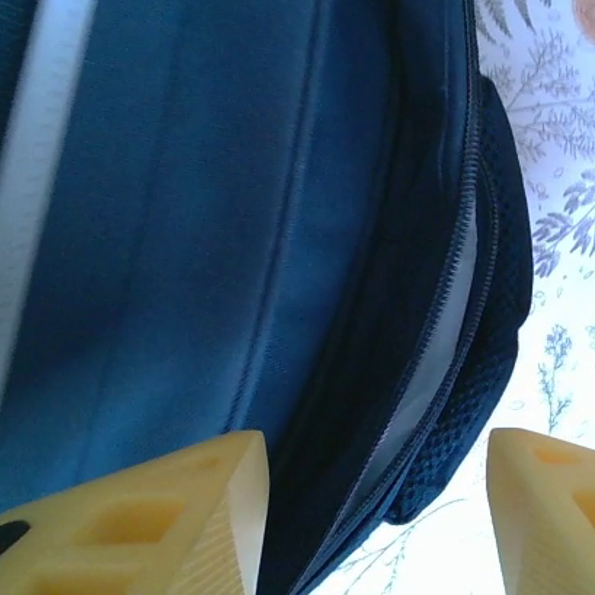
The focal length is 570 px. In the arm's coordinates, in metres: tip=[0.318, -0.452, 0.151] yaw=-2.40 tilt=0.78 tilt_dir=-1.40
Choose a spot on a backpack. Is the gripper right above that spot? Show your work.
Backpack: at (284, 249)
Where the gripper would land: (264, 417)
Gap right in the picture ≈ 0.000 m
Gap up in the picture ≈ 0.043 m
Picture right, in the arm's axes = (cos(yaw), sin(yaw)) = (cos(-2.40), sin(-2.40)) = (-0.737, -0.675)
Picture up, in the arm's axes = (-sin(yaw), cos(yaw)) = (0.675, -0.737)
Move = gap right * picture right + gap up * picture up = 0.000 * (-0.737, -0.675) + 0.043 * (0.675, -0.737) = (0.029, -0.032) m
Target = tip + move = (0.318, -0.452) + (0.029, -0.032) = (0.347, -0.484) m
Length of the move = sqrt(0.029^2 + (-0.032)^2) = 0.043 m
Lined up (within 0.02 m)? 0.043 >= 0.02, so no
